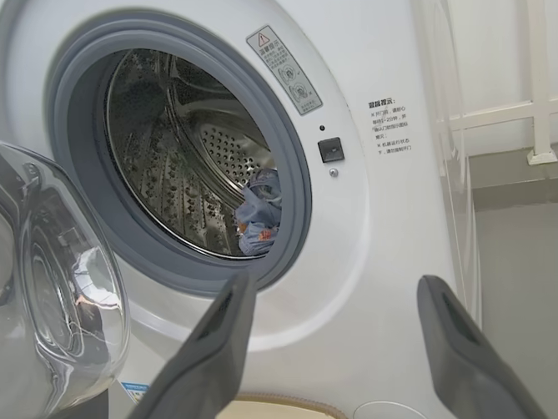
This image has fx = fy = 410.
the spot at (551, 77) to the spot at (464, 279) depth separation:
535 mm
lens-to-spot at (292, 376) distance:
515 mm
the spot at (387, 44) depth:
306 mm
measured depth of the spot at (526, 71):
945 mm
